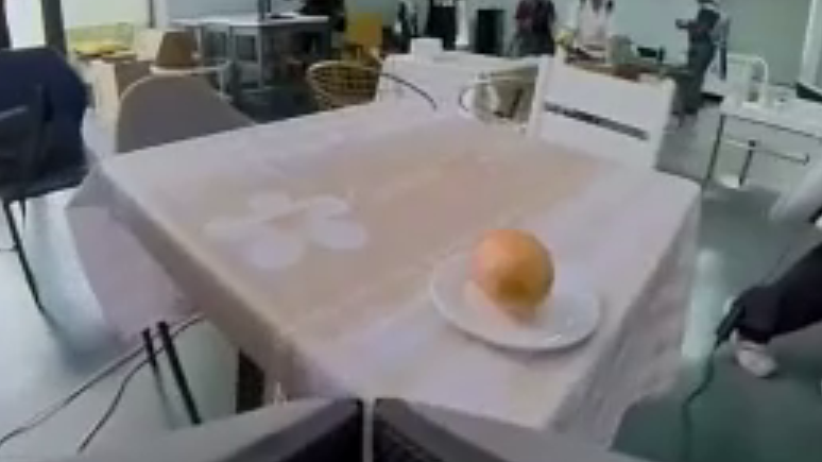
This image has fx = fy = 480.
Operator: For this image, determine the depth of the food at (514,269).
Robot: 37.9 cm
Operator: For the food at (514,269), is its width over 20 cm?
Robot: no
